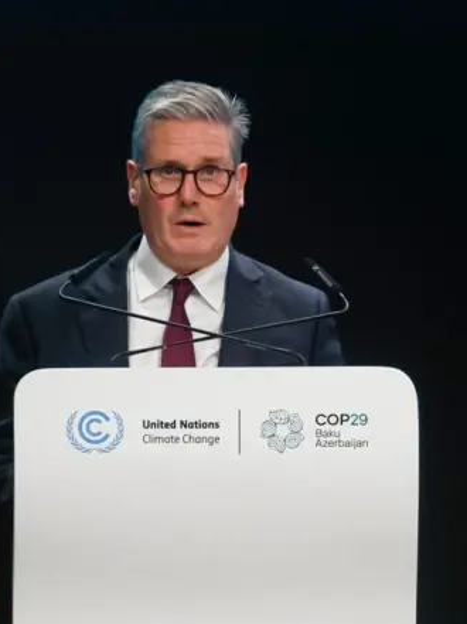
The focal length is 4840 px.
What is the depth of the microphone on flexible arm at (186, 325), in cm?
734.4
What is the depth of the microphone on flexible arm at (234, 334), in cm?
707.1
